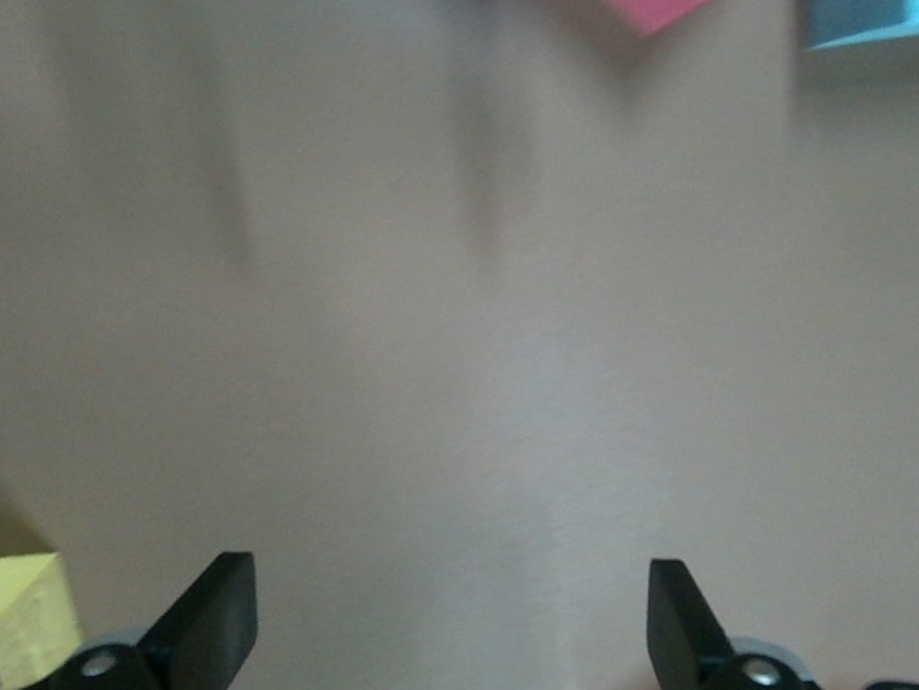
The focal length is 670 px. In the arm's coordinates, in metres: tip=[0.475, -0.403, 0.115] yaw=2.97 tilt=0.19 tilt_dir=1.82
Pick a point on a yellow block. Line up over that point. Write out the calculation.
Yellow block: at (9, 621)
Where the gripper would land: (447, 412)
Error right in the picture ≈ -0.171 m
Error up in the picture ≈ -0.065 m
Picture right, in the arm's axes = (cos(yaw), sin(yaw)) = (cos(2.97), sin(2.97)) = (-0.985, 0.171)
Picture up, in the arm's axes = (-sin(yaw), cos(yaw)) = (-0.171, -0.985)
Move = error right · picture right + error up · picture up = -0.171 · (-0.985, 0.171) + (-0.065) · (-0.171, -0.985) = (0.180, 0.035) m
New position = tip + move = (0.475, -0.403) + (0.180, 0.035) = (0.655, -0.368) m
Distance to move = √(0.180² + 0.035²) = 0.183 m
Lined up before moving (within 0.02 m)? 0.183 ≥ 0.02, so no
